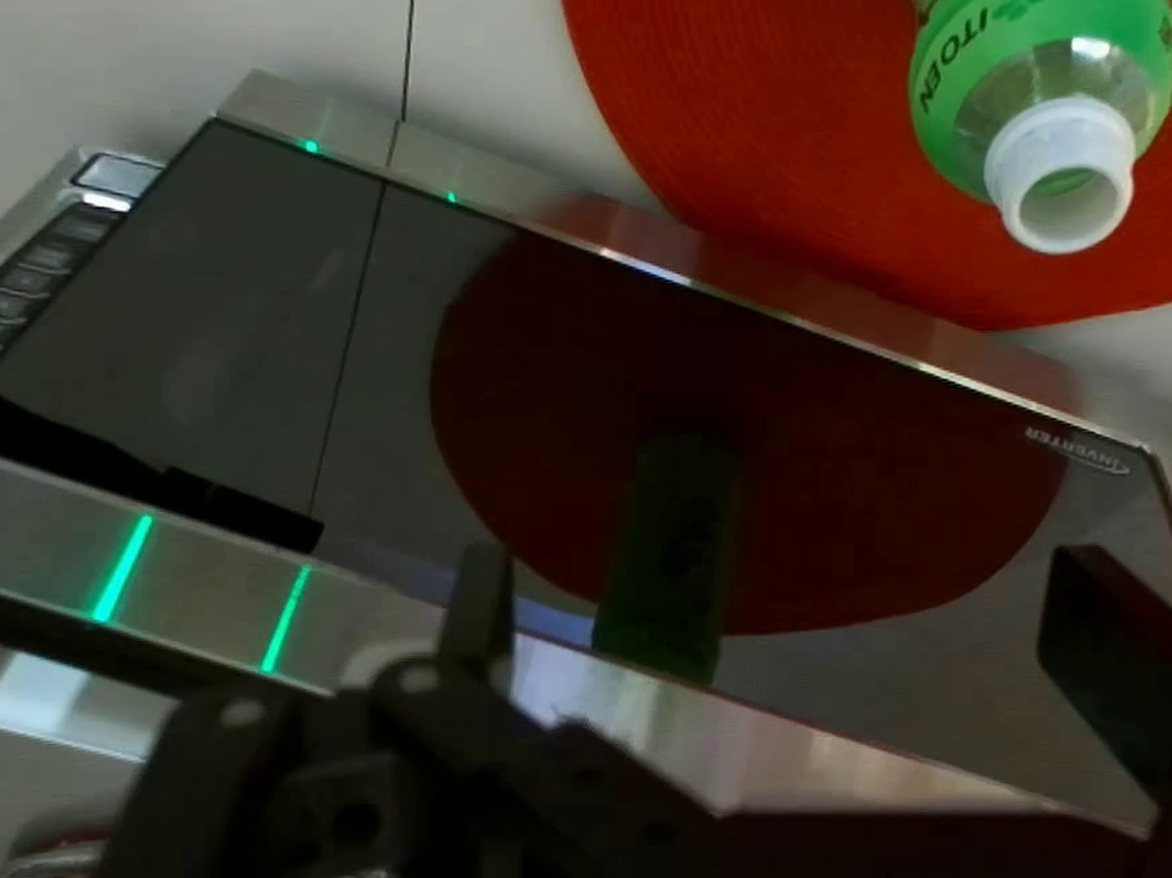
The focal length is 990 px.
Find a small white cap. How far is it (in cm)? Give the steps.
Position in the image: (1072, 133)
Endpoints: (1059, 98), (1059, 252)
Size in the image = 252 - 98 = 154 px
Physical size ~ 3.5 cm
Depth = focal length * physical size / size in the image = 990 * 3.5 / 154 = 22.5 cm
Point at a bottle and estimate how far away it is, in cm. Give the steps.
Position in the image: (1048, 58)
Endpoints: (912, 116), (1165, 116)
Size in the image = 1165 - 912 = 253 px
Physical size ~ 6.1 cm
Depth = focal length * physical size / size in the image = 990 * 6.1 / 253 = 23.9 cm
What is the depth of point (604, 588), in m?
0.336
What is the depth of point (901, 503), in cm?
40.0
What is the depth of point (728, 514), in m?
0.373
